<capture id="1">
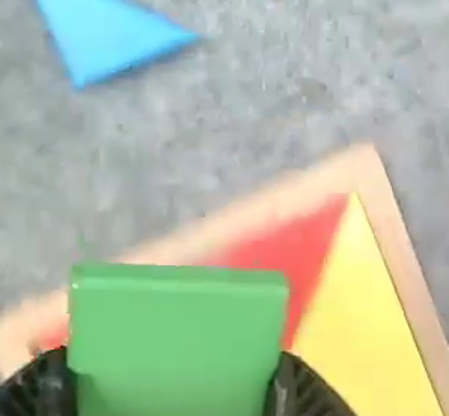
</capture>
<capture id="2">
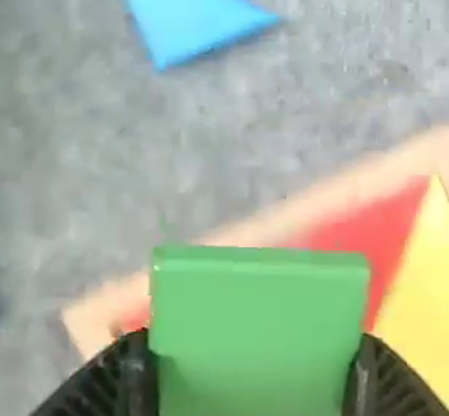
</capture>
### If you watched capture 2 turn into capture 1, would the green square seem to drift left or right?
Left

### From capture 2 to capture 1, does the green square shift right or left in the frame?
Left

